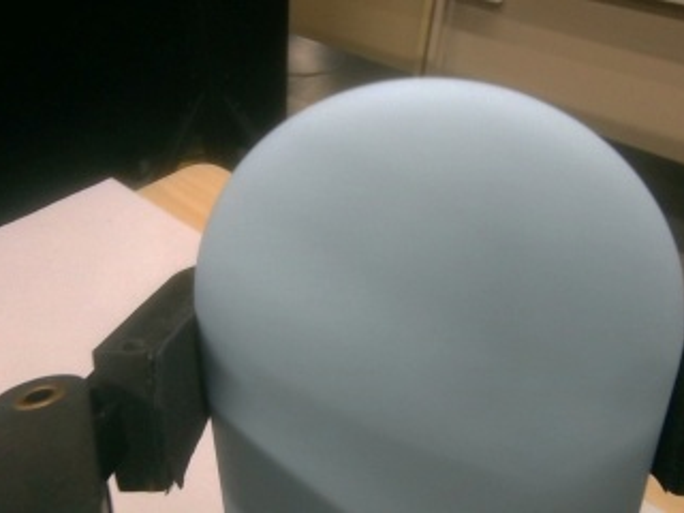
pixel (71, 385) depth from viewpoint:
66 millimeters
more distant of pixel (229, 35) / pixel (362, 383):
Pixel (229, 35)
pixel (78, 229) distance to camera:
374 millimeters
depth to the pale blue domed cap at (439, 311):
64 millimeters
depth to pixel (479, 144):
64 millimeters
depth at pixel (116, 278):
337 millimeters
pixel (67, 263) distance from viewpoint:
346 millimeters
